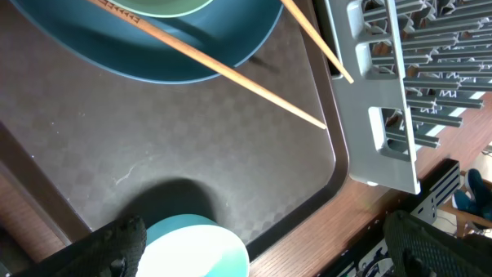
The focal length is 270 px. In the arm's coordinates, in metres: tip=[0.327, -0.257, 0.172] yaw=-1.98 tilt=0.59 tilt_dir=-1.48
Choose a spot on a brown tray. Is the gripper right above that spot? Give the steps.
Brown tray: at (122, 146)
Where the gripper would land: (164, 137)
Offset right in the picture ~ -0.036 m
Offset up in the picture ~ -0.006 m
Picture right, in the arm's axes = (cos(yaw), sin(yaw)) = (cos(-1.98), sin(-1.98)) = (-0.398, -0.917)
Picture up, in the arm's axes = (-sin(yaw), cos(yaw)) = (0.917, -0.398)
Move = offset right * picture right + offset up * picture up = -0.036 * (-0.398, -0.917) + (-0.006) * (0.917, -0.398) = (0.009, 0.035) m
New position = tip + move = (0.327, -0.257) + (0.009, 0.035) = (0.336, -0.222) m
Length of the move = sqrt(0.009**2 + 0.035**2) = 0.036 m
Lined up (within 0.02 m)? 0.036 >= 0.02, so no
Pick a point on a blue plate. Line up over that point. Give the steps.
Blue plate: at (227, 29)
Where the gripper would land: (164, 137)
Offset right in the picture ~ 0.054 m
Offset up in the picture ~ 0.096 m
Picture right, in the arm's axes = (cos(yaw), sin(yaw)) = (cos(-1.98), sin(-1.98)) = (-0.398, -0.917)
Picture up, in the arm's axes = (-sin(yaw), cos(yaw)) = (0.917, -0.398)
Move = offset right * picture right + offset up * picture up = 0.054 * (-0.398, -0.917) + 0.096 * (0.917, -0.398) = (0.067, -0.088) m
New position = tip + move = (0.327, -0.257) + (0.067, -0.088) = (0.394, -0.345) m
Length of the move = sqrt(0.067**2 + (-0.088)**2) = 0.111 m
Lined up before moving (within 0.02 m)? 0.111 >= 0.02, so no
